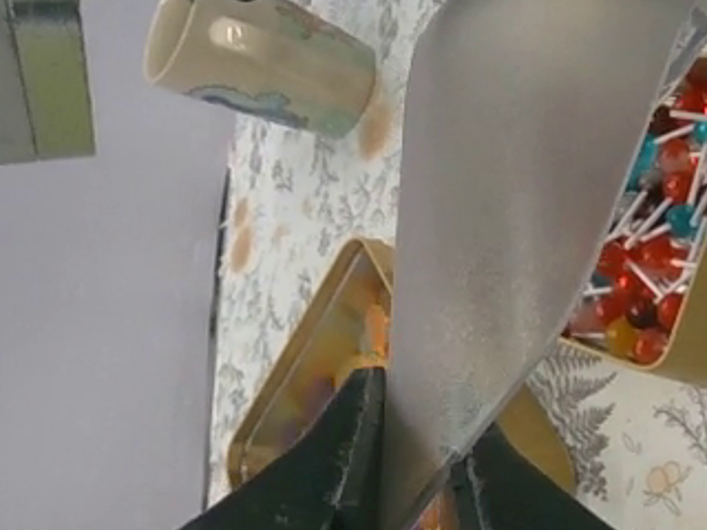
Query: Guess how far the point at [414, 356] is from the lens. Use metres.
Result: 0.123 metres
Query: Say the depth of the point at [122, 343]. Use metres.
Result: 0.754 metres
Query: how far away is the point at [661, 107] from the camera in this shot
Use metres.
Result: 0.358 metres
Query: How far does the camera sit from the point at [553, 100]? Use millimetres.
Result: 135 millimetres
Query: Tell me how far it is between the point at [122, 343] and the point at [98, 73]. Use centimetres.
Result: 25.7 centimetres
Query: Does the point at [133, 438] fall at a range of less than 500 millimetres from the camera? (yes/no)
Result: no
